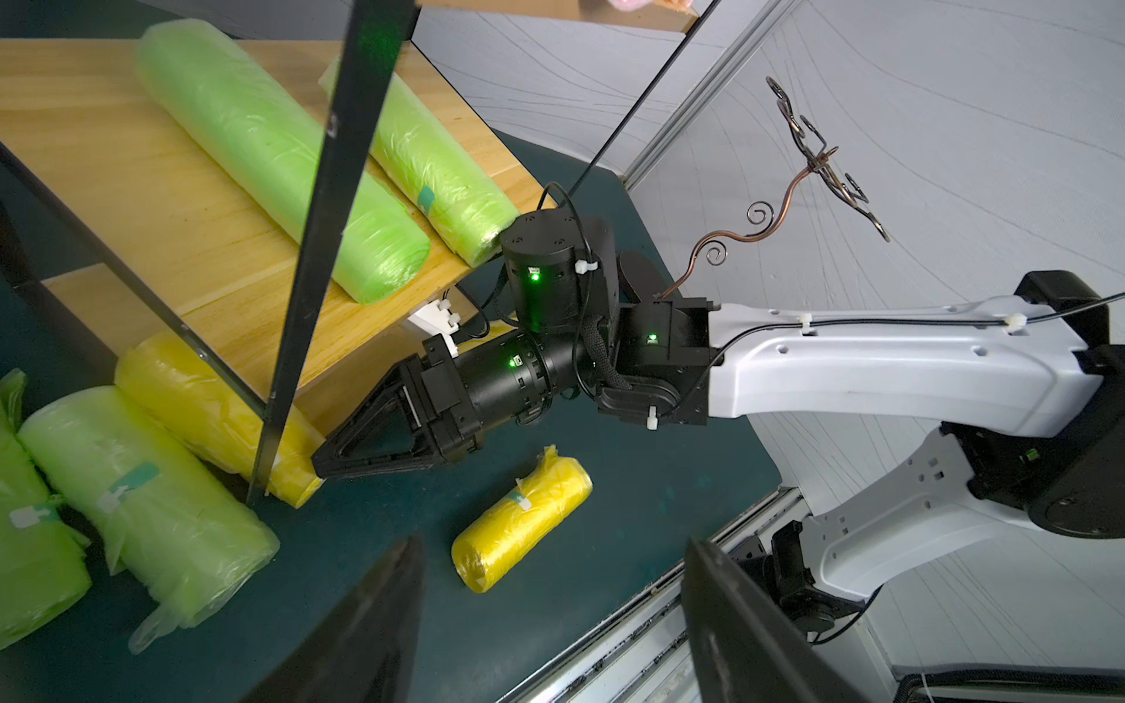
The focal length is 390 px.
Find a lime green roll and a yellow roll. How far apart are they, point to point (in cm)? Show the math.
Lime green roll: pixel (189, 540), depth ≈ 22.1 cm
Yellow roll: pixel (498, 540), depth ≈ 32.3 cm
Difference across the image ≈ 16.6 cm
Depth difference = 32.3 - 22.1 = 10.2 cm
Distance = √(difference across the image² + depth difference²) = √(16.6² + 10.2²) = 19.5 cm
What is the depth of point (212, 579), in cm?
22.0
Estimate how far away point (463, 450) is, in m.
0.247
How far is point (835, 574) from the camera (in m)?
0.373
